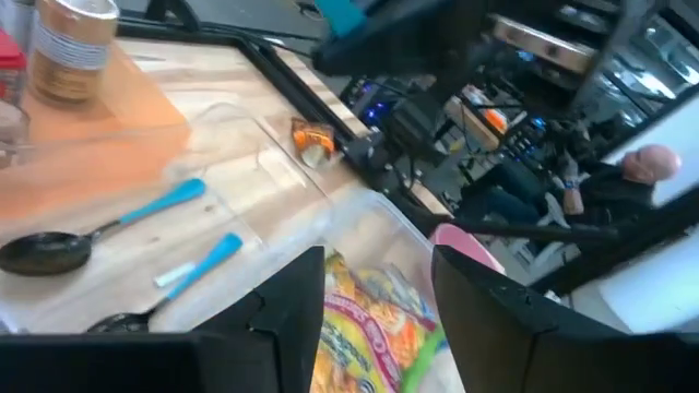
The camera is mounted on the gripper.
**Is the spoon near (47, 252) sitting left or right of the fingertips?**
left

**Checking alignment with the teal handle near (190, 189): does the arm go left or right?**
left

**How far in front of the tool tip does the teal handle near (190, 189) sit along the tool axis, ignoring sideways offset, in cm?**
28.5

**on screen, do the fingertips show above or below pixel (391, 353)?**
above

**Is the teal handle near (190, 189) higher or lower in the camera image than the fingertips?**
higher

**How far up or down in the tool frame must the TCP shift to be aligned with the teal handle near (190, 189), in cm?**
7.1 down

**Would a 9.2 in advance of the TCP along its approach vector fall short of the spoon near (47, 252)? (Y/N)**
N

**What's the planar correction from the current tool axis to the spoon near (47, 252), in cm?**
23.1 left / 6.7 down

